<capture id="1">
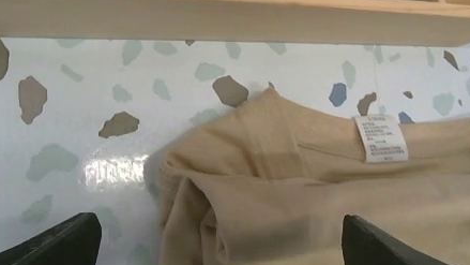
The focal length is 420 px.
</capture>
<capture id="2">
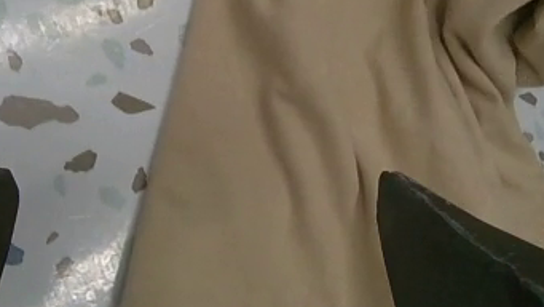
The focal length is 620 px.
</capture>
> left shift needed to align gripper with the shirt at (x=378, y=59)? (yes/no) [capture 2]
no
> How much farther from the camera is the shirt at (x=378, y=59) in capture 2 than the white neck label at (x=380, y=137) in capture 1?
4.8 cm
